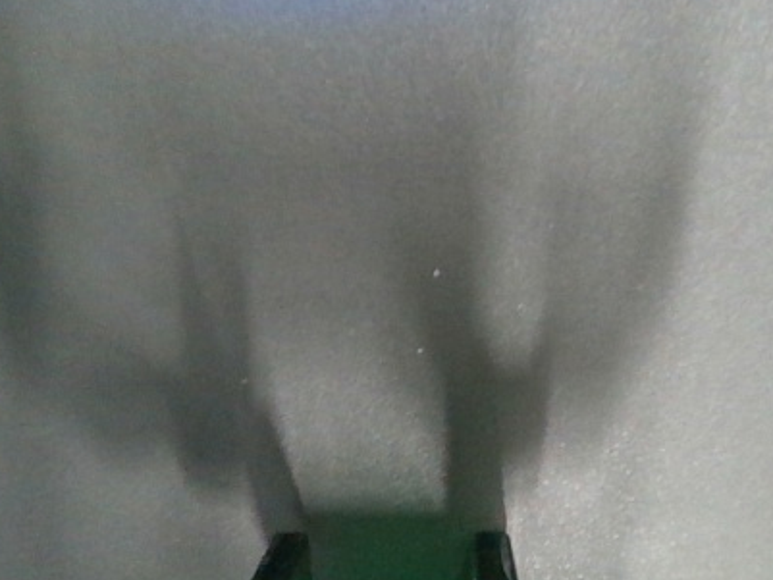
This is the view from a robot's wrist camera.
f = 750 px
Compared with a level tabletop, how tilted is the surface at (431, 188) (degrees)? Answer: about 0 deg
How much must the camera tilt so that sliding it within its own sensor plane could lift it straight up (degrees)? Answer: about 70 deg
